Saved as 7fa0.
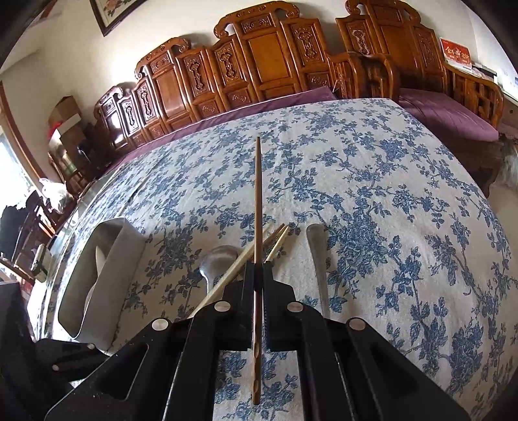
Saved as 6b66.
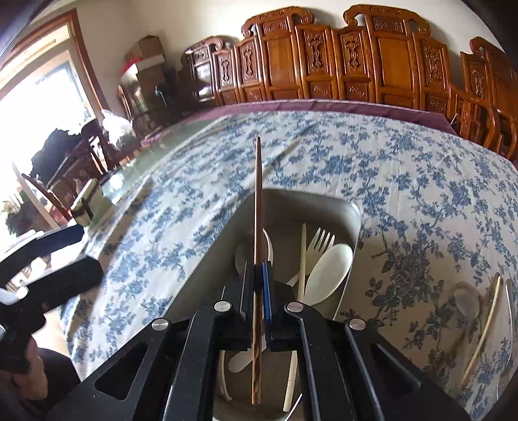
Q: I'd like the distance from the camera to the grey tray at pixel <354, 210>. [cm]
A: 16.4
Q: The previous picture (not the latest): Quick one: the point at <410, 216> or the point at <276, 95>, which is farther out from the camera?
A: point at <276, 95>
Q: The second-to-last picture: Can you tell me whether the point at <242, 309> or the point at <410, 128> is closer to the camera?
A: point at <242, 309>
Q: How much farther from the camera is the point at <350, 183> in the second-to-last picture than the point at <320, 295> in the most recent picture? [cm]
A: 7.1
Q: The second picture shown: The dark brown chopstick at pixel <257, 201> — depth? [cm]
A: 14.5
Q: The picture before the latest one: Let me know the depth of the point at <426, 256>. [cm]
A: 14.0
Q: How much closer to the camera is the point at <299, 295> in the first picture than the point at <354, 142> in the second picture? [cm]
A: 17.8
